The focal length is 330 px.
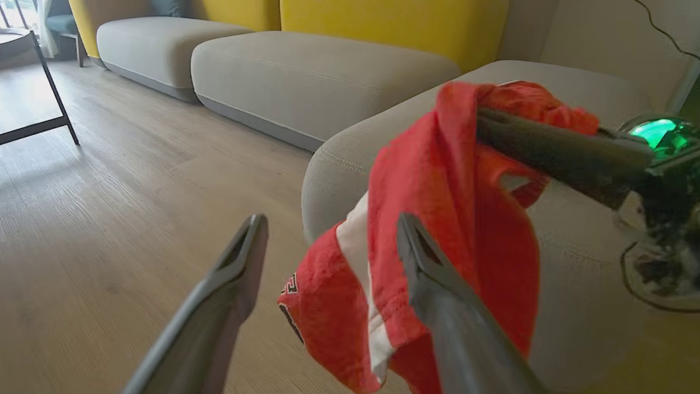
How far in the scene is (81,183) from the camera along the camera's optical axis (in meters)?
1.048

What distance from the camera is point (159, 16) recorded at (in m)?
2.033

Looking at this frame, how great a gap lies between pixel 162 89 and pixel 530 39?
1.783 m

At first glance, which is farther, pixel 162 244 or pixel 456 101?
pixel 162 244

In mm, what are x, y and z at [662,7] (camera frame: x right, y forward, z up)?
(1168, 1149, 709)

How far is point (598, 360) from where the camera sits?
0.438 metres

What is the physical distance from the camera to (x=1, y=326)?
0.636 m

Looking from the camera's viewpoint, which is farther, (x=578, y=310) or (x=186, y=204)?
(x=186, y=204)

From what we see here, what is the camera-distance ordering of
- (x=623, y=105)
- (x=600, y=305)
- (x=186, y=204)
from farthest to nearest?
1. (x=186, y=204)
2. (x=623, y=105)
3. (x=600, y=305)

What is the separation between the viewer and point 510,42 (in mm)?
1336

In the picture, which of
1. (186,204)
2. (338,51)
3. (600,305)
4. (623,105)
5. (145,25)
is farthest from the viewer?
(145,25)

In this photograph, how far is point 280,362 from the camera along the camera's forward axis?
0.615 meters

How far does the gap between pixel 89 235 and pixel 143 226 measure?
0.137 m

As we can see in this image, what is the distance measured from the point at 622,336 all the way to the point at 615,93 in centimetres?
72.9

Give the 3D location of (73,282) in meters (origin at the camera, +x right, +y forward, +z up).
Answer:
(-0.646, 0.737, -0.200)

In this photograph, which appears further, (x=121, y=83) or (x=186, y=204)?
(x=121, y=83)

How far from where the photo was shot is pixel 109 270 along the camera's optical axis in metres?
0.769

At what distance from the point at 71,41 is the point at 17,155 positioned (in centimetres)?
174.4

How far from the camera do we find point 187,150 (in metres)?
1.256

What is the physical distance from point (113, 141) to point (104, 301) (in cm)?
85.8

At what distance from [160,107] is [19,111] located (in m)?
0.680

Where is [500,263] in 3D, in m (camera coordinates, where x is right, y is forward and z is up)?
(0.059, 0.130, -0.026)

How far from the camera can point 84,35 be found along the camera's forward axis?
2.004m
